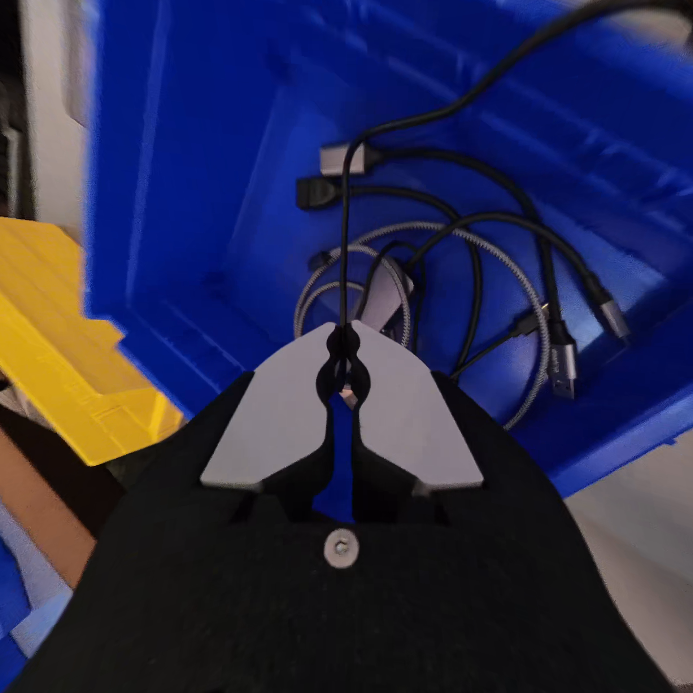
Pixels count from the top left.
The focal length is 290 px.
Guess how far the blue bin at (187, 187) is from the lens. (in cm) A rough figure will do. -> 19 cm.
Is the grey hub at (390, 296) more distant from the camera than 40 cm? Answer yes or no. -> No.
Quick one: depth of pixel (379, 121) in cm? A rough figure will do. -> 17 cm.
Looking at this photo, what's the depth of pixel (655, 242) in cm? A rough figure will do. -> 12 cm.
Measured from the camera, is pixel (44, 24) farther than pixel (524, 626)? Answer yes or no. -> Yes.
